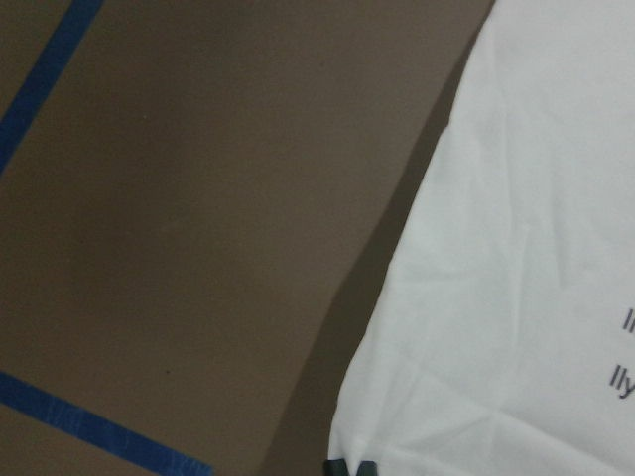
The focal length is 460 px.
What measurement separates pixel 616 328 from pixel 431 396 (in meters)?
0.084

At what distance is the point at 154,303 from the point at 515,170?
15.1cm

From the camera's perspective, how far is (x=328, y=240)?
7.02 inches

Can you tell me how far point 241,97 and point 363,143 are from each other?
0.166ft

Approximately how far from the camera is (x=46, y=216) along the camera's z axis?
16.8 centimetres

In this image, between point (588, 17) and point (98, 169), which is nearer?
point (98, 169)

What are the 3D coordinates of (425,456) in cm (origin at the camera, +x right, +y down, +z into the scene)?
(4.0, 8.0, 17.2)

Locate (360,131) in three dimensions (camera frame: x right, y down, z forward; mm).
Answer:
(17, -43, 183)

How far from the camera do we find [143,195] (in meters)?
0.172

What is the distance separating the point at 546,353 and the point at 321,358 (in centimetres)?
9.0

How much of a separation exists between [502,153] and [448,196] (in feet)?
0.099

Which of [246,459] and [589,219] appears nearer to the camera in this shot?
[246,459]

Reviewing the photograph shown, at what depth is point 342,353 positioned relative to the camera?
17.6 centimetres

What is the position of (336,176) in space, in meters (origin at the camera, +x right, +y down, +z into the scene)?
(0.007, -0.025, 0.181)

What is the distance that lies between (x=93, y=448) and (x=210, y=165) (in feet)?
0.363

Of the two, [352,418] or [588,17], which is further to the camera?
[588,17]

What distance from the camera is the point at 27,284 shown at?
165 millimetres

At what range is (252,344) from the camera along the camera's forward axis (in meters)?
0.172

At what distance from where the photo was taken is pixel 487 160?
18.6cm

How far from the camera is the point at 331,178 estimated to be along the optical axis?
0.592 ft

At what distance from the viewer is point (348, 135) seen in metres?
0.183
